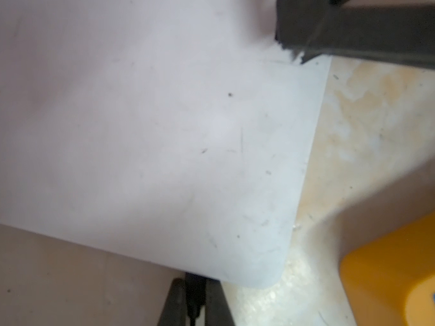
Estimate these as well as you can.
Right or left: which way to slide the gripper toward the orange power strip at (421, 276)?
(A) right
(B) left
(A)
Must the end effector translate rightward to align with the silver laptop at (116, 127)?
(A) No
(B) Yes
(A)
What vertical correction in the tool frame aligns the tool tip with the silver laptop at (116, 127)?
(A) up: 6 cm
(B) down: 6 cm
(A)
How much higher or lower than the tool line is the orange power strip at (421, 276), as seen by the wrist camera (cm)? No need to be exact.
up: 2 cm
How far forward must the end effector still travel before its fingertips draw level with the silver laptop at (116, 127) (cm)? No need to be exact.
2 cm
